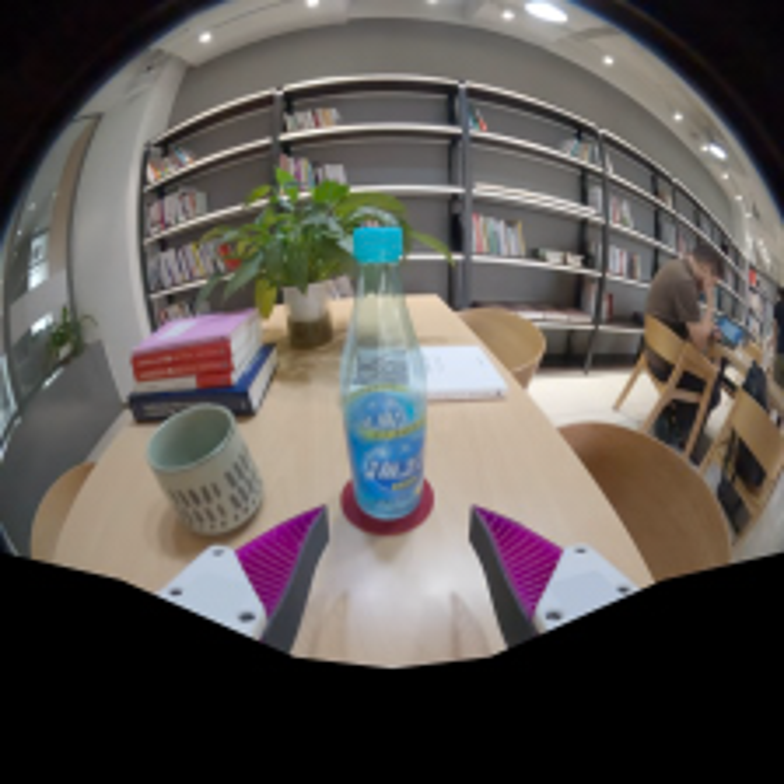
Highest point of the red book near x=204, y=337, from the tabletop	12 cm.
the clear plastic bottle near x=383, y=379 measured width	5 cm.
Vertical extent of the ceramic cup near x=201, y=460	9 cm.
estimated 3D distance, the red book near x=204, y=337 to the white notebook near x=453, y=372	37 cm.
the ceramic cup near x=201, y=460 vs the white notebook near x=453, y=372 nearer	The ceramic cup.
